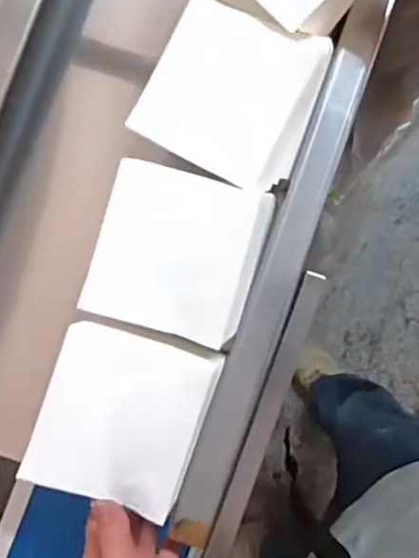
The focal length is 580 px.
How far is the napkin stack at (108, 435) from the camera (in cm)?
44.3
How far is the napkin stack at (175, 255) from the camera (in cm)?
44.4
